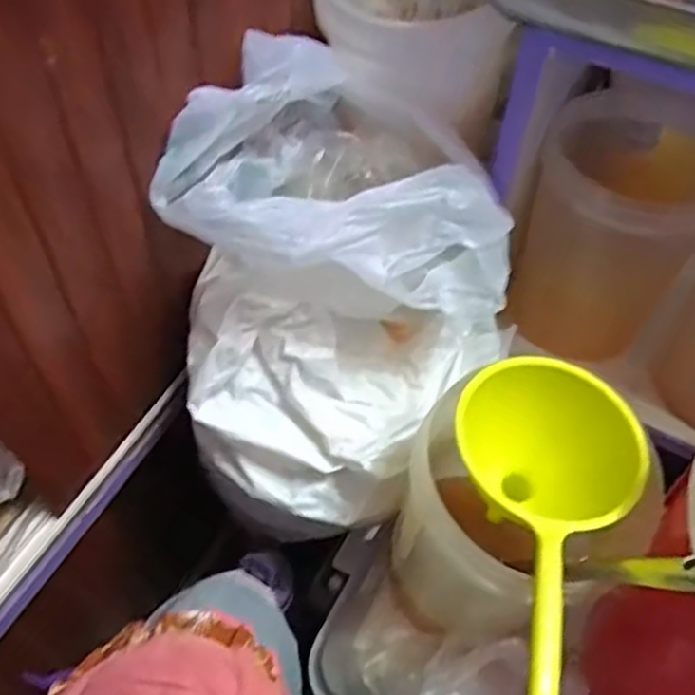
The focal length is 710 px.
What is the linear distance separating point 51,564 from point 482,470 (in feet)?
1.112

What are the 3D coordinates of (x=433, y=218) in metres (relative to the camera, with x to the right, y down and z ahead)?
(0.060, -0.090, 0.497)

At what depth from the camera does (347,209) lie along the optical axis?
47.9 cm

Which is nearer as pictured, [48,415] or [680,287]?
[48,415]

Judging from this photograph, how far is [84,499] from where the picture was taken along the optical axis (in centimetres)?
57.0

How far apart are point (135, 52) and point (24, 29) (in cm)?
9.0

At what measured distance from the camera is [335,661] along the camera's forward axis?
2.051ft

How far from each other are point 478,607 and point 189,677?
0.702ft

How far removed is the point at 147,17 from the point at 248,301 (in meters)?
0.204

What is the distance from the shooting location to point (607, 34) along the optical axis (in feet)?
1.491

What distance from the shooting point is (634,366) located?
29.27 inches

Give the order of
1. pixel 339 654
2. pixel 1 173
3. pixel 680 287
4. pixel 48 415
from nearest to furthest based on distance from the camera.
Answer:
pixel 1 173 < pixel 48 415 < pixel 339 654 < pixel 680 287

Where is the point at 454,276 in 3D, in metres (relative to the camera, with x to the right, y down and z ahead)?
(0.078, -0.052, 0.520)

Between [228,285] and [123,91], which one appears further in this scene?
[228,285]

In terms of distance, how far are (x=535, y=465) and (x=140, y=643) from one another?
305 mm

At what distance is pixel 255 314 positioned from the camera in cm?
53.4

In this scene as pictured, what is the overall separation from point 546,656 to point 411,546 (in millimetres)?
153

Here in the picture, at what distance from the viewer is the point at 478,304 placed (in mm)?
529

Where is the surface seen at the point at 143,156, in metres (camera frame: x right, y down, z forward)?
(-0.137, -0.129, 0.477)

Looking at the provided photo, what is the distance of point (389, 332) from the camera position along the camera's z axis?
61.5 centimetres

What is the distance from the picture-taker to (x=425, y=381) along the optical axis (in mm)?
606

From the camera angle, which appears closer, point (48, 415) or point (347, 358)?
point (48, 415)

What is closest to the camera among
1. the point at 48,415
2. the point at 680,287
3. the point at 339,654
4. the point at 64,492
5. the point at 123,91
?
the point at 123,91
